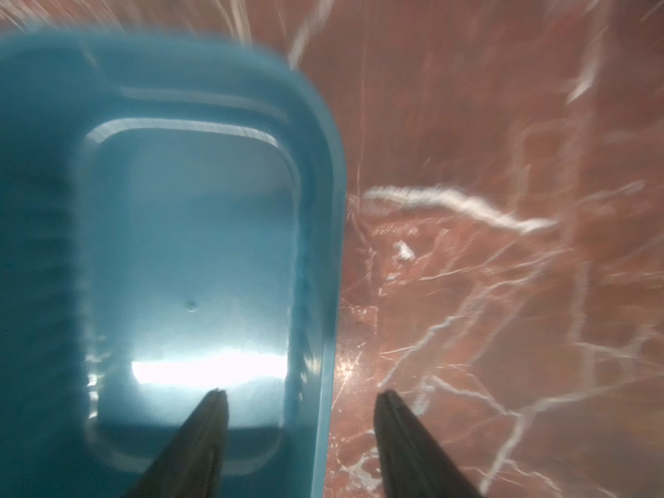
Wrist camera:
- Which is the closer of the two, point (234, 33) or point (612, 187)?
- Point (234, 33).
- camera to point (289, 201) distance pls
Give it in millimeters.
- 178 mm.
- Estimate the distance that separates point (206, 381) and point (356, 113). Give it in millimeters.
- 194 mm.
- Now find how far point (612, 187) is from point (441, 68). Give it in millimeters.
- 141 mm.
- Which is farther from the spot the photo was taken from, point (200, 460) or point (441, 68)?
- Point (441, 68).
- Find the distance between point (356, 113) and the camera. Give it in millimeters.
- 178 mm.
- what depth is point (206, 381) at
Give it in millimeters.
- 186 mm.
